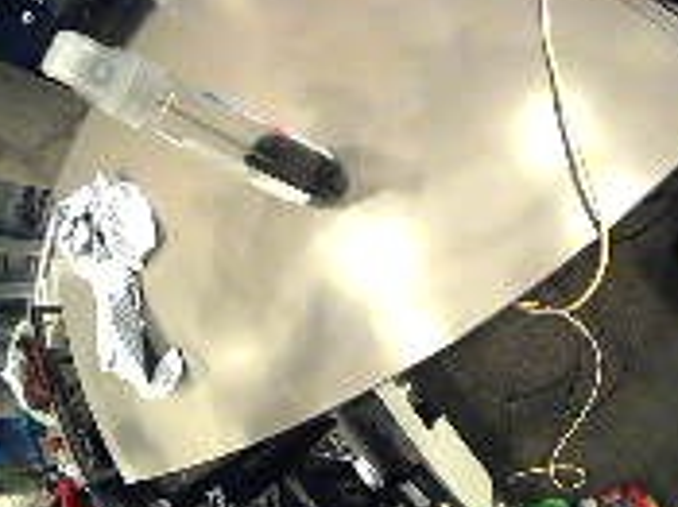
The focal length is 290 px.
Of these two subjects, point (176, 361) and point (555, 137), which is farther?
point (176, 361)

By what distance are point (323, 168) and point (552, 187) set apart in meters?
0.19

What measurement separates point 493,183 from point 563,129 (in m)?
0.08

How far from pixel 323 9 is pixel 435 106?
9.17 inches

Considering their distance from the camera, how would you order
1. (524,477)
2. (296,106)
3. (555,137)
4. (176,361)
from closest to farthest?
(555,137), (296,106), (176,361), (524,477)

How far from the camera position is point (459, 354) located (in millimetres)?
862

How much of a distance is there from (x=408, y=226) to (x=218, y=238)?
0.23 meters

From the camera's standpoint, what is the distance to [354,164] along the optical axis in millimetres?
273

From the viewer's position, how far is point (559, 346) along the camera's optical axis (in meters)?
0.71

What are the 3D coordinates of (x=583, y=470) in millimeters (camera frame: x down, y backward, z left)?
(792, -631, -783)

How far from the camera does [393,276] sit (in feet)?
0.82

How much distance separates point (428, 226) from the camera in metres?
0.24

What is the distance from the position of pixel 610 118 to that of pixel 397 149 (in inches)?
7.83

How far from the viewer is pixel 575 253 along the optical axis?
0.18 m

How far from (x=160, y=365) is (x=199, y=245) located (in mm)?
189

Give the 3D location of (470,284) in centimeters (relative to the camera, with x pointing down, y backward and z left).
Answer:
(2.6, -21.8, -10.4)

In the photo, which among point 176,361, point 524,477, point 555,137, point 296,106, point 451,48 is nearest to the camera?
point 555,137

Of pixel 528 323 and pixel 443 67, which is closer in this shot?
pixel 443 67

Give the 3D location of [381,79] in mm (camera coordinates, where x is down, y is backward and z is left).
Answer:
(-178, -266, -37)

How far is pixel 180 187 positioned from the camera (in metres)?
0.40

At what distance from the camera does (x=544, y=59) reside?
19.0cm

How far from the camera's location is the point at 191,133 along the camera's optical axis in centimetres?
14.5

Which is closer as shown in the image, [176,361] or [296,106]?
[296,106]
